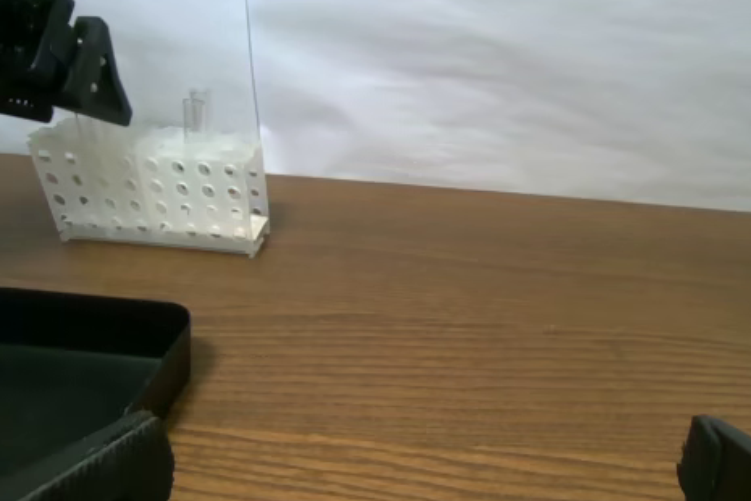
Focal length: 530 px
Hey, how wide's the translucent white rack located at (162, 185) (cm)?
Approximately 10.0 cm.
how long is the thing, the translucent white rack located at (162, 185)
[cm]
Approximately 18.8 cm.
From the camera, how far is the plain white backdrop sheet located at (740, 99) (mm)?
Depth: 564 mm.
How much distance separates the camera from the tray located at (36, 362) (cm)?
Approximately 34.0 cm.
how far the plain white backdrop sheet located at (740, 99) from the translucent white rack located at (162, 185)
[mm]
Straight line: 583 mm.
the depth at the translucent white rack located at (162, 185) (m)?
Maybe 0.439 m.
